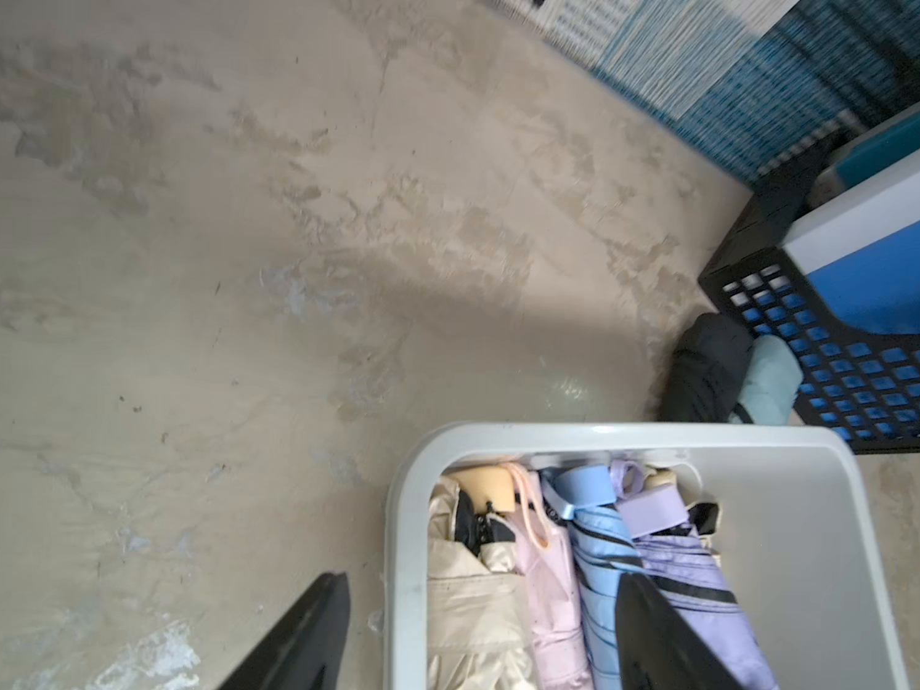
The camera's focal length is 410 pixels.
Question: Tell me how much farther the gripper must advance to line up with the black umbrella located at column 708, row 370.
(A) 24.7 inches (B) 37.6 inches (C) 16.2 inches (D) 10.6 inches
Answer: (D) 10.6 inches

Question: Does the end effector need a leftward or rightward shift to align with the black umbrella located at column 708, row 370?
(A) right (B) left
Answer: (A) right

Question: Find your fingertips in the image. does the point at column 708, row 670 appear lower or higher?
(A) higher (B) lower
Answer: (B) lower

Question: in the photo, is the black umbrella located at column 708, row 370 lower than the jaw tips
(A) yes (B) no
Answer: (B) no

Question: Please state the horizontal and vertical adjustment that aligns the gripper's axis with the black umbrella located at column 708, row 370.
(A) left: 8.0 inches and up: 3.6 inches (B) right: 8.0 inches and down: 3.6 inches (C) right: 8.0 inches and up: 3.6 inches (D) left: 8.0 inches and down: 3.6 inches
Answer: (B) right: 8.0 inches and down: 3.6 inches

